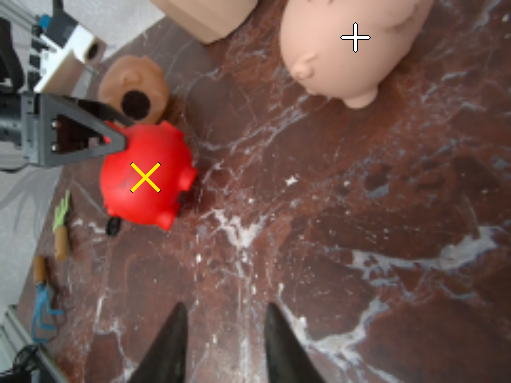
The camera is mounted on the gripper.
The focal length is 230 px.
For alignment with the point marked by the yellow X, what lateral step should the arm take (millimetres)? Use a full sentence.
In the left-right direction, the point marked by the yellow X is displaced from the claw by 85 millimeters to the left.

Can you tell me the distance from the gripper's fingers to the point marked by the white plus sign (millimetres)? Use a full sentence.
The straight-line distance between the gripper tips and the point marked by the white plus sign is 181 millimeters.

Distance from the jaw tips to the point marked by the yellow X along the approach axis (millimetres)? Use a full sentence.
Along the gripper's pointing direction, the point marked by the yellow X lies ahead of the fingertips by 156 millimeters.

